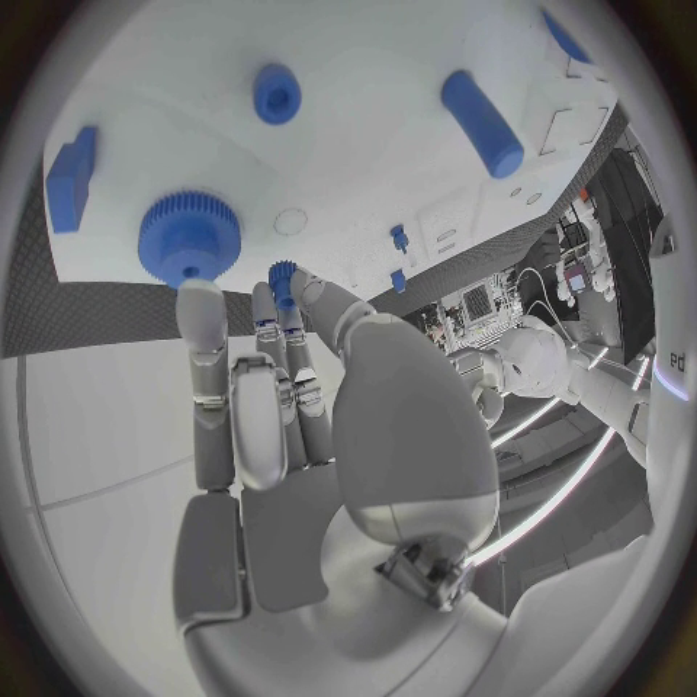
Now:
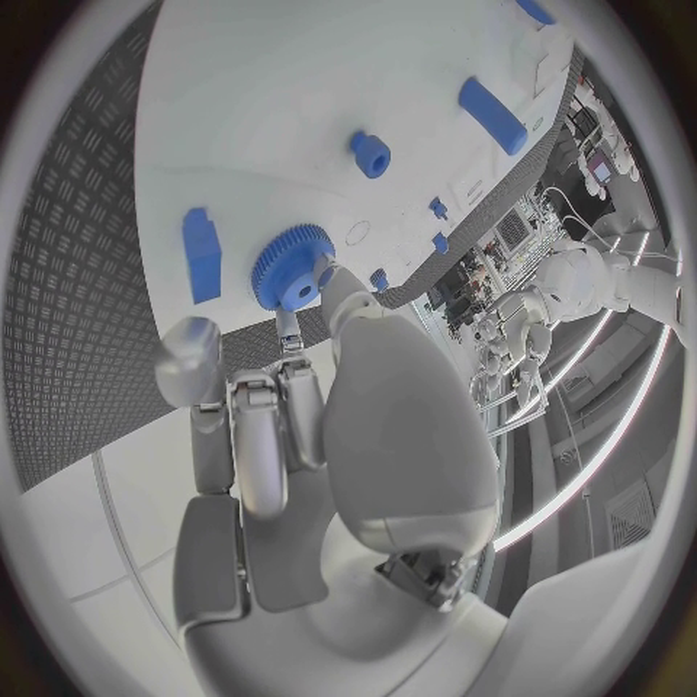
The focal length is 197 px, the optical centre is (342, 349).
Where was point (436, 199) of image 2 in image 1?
[399, 227]
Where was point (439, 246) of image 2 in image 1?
[396, 283]
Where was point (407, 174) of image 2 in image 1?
[362, 173]
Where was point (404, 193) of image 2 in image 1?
[357, 198]
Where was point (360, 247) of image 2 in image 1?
[294, 243]
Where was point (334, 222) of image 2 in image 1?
[256, 196]
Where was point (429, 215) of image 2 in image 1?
[388, 241]
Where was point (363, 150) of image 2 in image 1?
[265, 83]
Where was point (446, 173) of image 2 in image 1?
[417, 199]
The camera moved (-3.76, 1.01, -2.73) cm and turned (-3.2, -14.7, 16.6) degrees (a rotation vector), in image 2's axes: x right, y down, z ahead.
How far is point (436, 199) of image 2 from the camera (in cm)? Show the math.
Same point in image 1: (399, 227)
Lens distortion: too large to triangulate
Depth by eye ~ 17.4 cm
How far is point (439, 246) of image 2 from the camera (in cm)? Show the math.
Same point in image 1: (396, 283)
Lens distortion: too large to triangulate
Depth by eye ~ 27.4 cm
